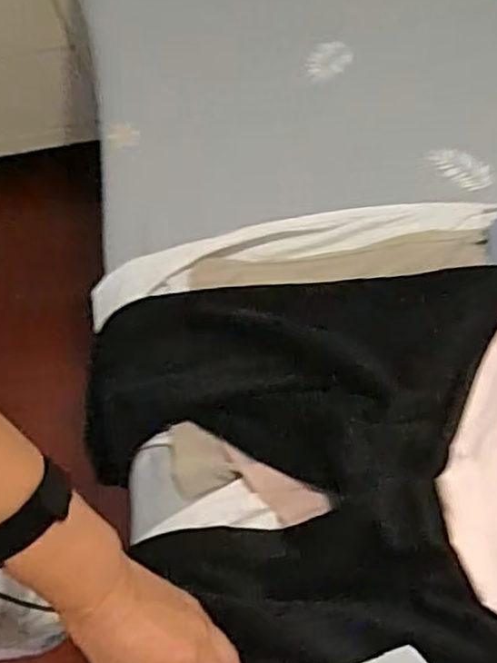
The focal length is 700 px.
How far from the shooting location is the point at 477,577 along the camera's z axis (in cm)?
55.0

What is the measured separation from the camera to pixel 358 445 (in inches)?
24.64

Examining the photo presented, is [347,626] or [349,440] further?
[349,440]

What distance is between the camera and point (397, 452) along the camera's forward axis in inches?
24.02

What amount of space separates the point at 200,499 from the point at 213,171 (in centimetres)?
81.8

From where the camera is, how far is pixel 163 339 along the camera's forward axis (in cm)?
75.3

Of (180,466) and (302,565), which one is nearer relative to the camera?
(302,565)

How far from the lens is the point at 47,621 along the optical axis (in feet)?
3.016

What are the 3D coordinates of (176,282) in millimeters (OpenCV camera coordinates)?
(-69, -50, 768)

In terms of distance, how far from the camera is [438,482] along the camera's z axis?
579mm

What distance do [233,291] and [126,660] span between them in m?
0.410

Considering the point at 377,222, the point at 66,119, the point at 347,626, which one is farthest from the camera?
the point at 66,119

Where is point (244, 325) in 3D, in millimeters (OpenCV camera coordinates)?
(1, -4, 737)

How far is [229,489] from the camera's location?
2.093ft

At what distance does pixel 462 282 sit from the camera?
69.6 cm

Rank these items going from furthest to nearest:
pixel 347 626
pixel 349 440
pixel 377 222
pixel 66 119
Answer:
pixel 66 119 → pixel 377 222 → pixel 349 440 → pixel 347 626

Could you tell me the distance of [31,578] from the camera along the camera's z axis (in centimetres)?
40.4

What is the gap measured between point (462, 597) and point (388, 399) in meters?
0.190

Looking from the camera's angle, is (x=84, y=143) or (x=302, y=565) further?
(x=84, y=143)

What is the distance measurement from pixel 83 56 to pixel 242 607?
40.08 inches

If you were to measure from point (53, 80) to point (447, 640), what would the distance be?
1155 millimetres

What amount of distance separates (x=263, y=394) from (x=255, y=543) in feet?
0.482

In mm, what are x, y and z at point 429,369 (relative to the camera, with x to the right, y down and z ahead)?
(176, 37, 654)
